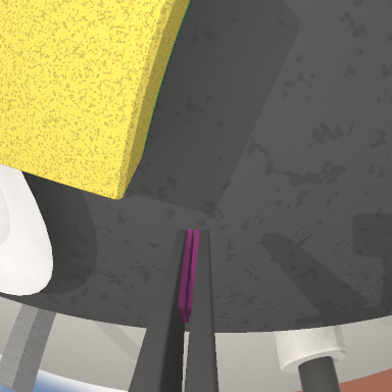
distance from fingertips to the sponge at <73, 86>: 63 millimetres
